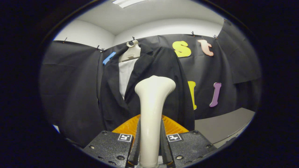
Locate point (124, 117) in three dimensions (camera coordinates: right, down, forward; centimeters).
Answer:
(-10.4, 14.4, 25.5)

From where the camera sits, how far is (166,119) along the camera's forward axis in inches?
4.62

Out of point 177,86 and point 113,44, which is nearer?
point 177,86

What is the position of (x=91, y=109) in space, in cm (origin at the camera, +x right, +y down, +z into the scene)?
(-69.4, 32.8, 60.0)

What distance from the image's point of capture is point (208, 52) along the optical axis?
1.922ft

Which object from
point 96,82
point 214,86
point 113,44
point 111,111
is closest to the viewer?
point 111,111

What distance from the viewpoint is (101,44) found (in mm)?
1205

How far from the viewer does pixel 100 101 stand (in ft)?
1.005

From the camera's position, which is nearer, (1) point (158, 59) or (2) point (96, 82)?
(1) point (158, 59)

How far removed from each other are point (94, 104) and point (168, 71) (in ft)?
2.970

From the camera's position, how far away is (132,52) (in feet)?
1.112

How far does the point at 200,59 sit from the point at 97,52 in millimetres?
1390

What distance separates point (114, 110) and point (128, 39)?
1786mm

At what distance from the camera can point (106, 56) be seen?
889mm

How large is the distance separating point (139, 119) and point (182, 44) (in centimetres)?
90.9

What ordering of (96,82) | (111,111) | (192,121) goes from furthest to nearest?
1. (96,82)
2. (111,111)
3. (192,121)

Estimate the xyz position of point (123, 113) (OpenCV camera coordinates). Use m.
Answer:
(-0.108, 0.126, 0.257)

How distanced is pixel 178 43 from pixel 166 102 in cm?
80.8

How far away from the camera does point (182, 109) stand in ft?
0.818

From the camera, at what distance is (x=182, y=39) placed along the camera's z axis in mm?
691

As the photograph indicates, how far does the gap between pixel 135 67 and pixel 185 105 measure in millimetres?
245

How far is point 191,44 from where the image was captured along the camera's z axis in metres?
0.661

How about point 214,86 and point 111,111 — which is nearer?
point 111,111
